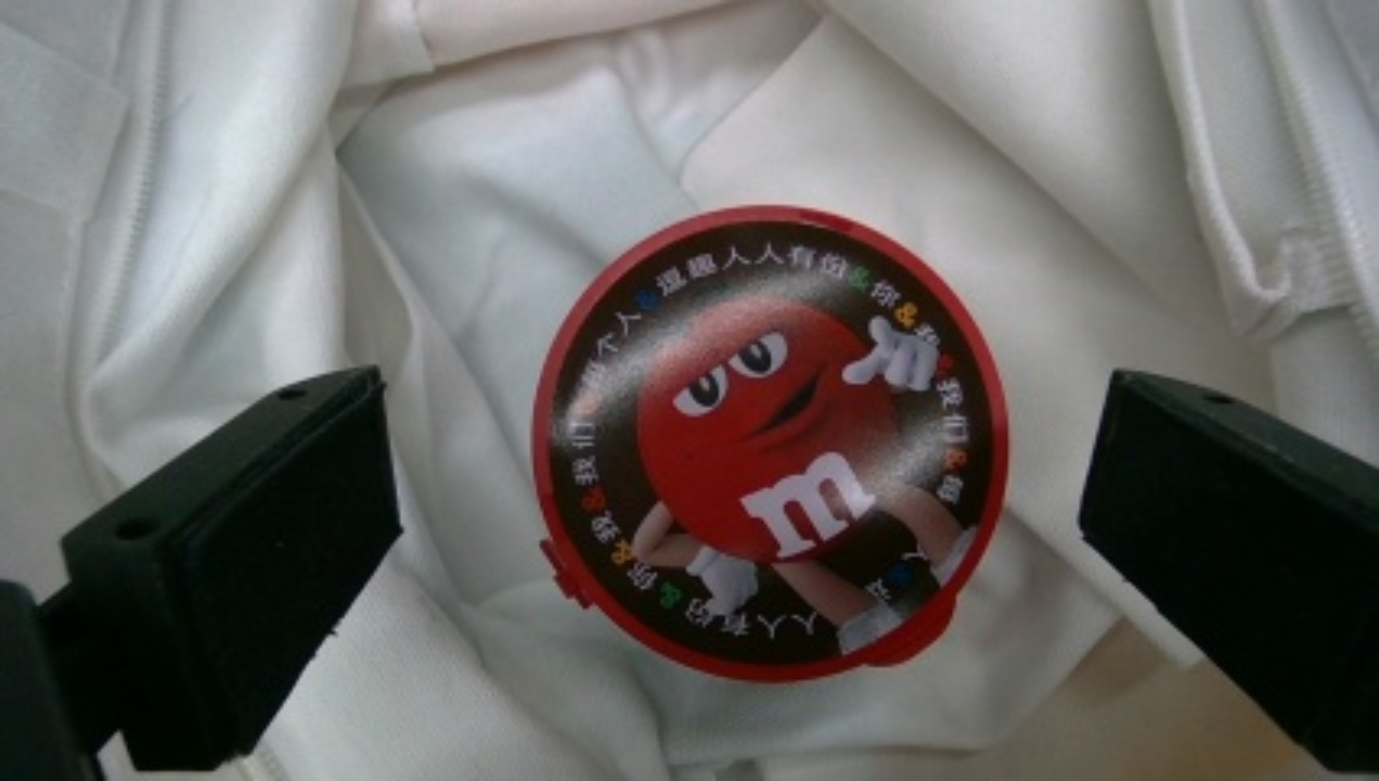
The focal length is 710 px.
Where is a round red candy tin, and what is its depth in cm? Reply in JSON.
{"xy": [769, 431], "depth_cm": 9.3}
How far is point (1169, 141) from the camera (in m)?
0.129
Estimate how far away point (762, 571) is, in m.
0.091
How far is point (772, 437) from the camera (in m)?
0.092
